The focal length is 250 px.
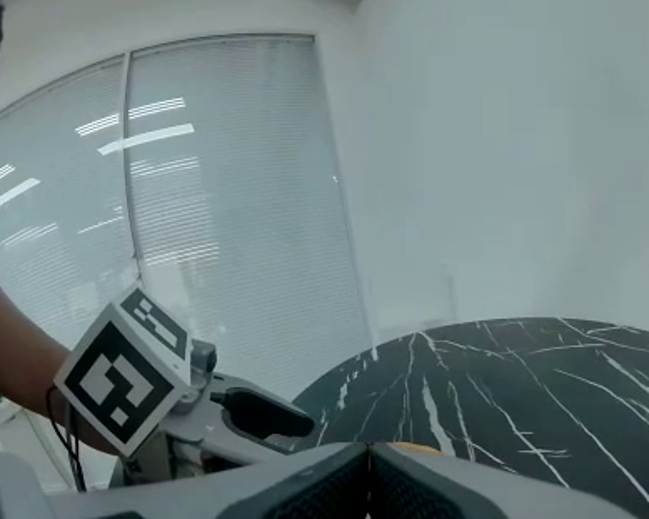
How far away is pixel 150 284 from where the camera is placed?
1254 millimetres

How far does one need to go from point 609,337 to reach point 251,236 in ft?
4.71

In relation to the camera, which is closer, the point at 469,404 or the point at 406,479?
the point at 406,479

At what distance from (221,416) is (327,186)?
133.8 cm

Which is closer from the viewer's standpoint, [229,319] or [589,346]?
[589,346]

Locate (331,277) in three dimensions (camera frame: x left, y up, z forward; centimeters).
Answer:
(-3.5, -9.8, 138.1)

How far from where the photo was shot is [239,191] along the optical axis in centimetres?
134.3

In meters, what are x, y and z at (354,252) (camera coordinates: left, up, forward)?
(-0.164, 0.039, 1.403)

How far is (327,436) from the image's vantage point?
0.963 feet

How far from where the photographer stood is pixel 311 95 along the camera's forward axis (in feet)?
4.59

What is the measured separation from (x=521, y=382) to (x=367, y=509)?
1.198 feet

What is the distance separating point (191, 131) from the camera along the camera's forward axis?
1328mm

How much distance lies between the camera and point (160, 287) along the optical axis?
49.68 inches

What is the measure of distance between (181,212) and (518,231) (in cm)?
150.1

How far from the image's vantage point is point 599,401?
0.576 ft

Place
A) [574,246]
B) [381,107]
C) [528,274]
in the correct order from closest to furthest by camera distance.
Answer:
[574,246] → [528,274] → [381,107]

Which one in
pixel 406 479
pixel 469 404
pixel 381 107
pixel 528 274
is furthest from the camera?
pixel 381 107

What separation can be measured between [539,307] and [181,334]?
0.90 metres

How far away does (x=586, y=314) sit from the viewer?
0.45m

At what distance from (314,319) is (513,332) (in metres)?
1.04

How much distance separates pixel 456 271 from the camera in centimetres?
95.9

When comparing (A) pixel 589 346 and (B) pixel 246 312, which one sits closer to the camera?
(A) pixel 589 346

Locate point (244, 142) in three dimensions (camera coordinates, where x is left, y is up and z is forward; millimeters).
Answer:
(434, 628, 1355)
